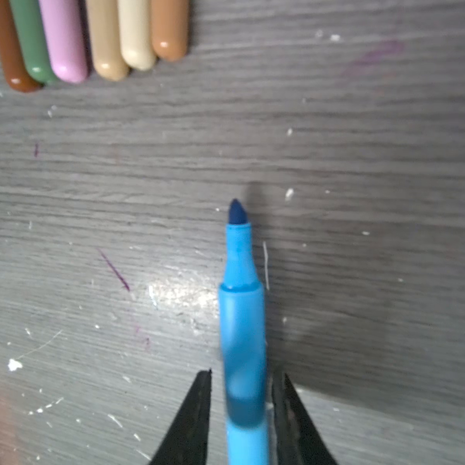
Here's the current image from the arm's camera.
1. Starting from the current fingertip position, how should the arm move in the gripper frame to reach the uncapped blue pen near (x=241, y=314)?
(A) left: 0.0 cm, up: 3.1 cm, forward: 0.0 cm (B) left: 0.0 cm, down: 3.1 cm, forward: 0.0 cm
(A)
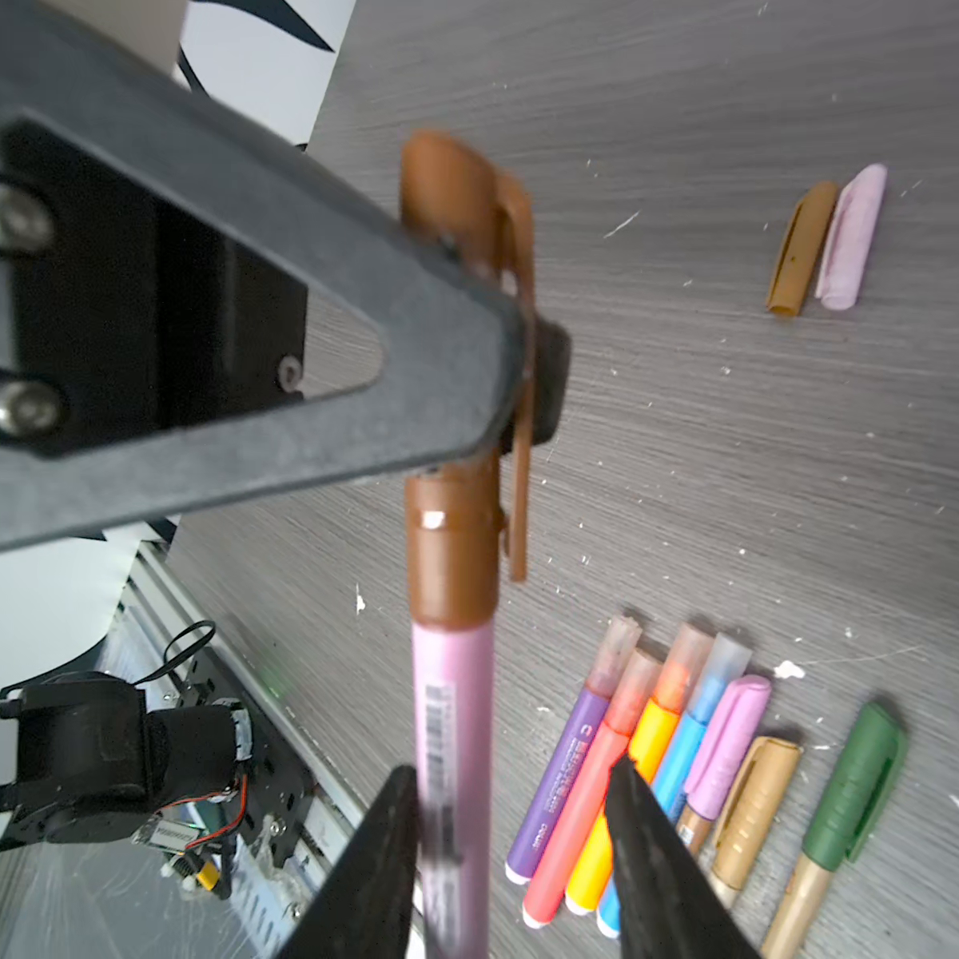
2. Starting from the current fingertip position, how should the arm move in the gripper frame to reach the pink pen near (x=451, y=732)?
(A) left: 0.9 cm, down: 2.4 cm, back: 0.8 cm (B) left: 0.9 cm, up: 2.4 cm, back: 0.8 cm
(B)
